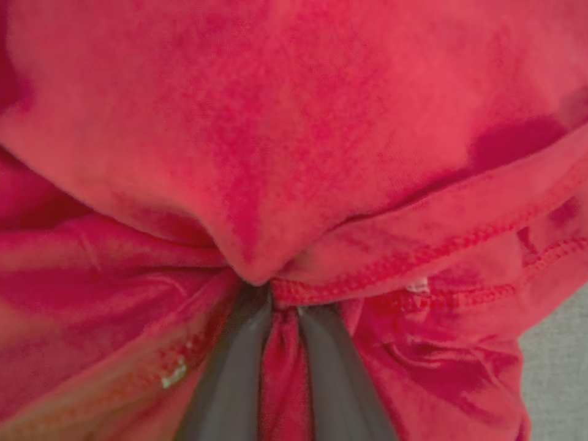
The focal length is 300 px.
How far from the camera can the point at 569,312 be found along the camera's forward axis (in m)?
0.105

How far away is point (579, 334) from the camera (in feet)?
0.349

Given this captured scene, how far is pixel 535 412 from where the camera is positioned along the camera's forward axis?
10.7 cm

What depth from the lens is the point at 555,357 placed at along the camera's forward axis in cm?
10.6

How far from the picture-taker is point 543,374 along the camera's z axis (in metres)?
0.106

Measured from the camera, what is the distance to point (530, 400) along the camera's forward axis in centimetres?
10.6

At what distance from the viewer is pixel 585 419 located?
10.9cm

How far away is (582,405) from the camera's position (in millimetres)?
108
